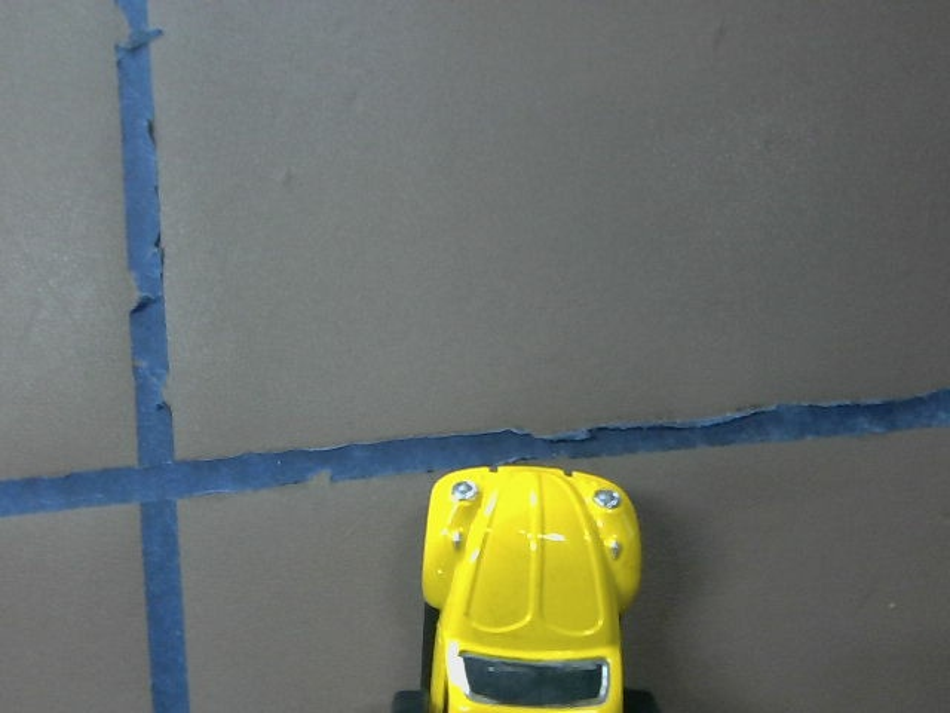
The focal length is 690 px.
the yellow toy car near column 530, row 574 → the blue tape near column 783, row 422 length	0.08 m
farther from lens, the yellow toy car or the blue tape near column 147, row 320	The blue tape
